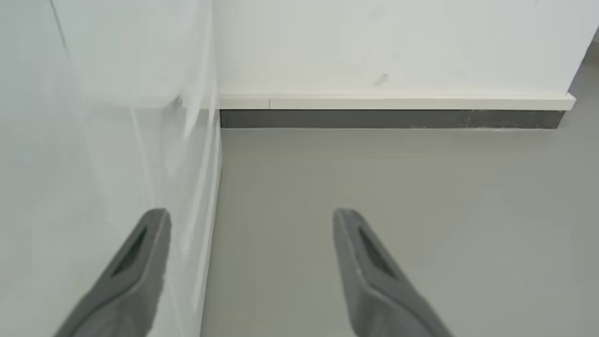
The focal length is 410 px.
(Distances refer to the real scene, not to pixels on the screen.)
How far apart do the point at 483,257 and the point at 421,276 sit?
4.19 inches

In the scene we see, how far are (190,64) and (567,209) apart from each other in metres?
0.654

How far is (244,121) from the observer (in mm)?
869

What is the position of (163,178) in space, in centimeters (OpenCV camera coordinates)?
(-9.8, 0.7, 28.8)

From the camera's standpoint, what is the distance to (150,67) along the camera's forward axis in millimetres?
260

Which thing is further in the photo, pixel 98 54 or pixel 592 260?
pixel 592 260

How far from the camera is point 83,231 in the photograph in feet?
0.640

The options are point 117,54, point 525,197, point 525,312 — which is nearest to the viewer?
point 117,54

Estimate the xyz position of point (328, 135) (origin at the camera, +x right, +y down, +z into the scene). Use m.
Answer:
(0.057, -0.067, 0.869)

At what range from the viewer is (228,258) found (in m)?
0.600

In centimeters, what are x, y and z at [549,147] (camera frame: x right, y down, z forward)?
(48.2, -3.8, 86.3)

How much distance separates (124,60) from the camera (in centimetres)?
20.7

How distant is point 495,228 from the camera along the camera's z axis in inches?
26.85

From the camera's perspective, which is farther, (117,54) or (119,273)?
(117,54)

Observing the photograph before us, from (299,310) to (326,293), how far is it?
4.6 centimetres

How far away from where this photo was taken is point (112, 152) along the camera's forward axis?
188 millimetres

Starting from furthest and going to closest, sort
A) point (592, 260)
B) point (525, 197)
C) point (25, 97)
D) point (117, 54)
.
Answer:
point (525, 197)
point (592, 260)
point (117, 54)
point (25, 97)

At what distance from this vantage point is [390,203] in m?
0.716

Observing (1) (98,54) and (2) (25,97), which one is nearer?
(2) (25,97)

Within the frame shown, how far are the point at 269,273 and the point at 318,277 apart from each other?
0.069 metres

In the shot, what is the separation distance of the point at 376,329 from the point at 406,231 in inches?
23.82

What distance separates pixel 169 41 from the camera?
1.053 ft

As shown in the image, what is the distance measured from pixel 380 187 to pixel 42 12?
2.170 ft
